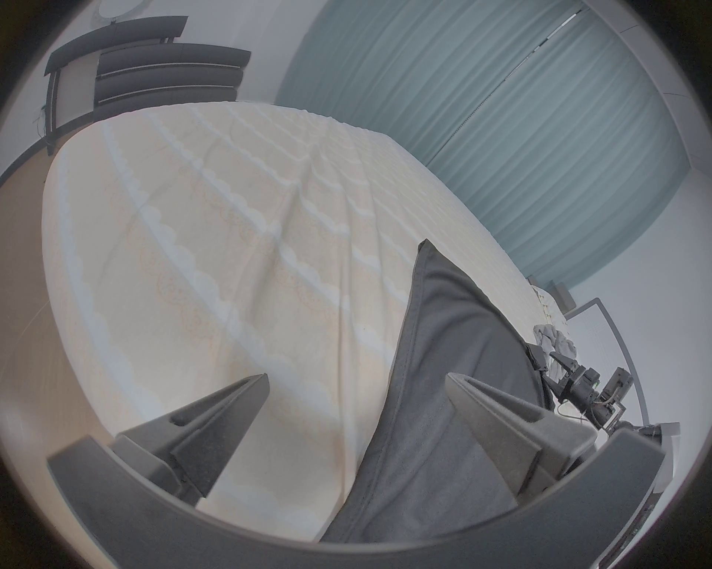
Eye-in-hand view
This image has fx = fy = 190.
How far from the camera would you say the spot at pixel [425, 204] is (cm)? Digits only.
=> 49.0
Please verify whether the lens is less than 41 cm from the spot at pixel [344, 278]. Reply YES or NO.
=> YES
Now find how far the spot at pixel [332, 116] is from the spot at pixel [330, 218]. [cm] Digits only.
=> 181.1
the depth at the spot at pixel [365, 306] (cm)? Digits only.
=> 18.4
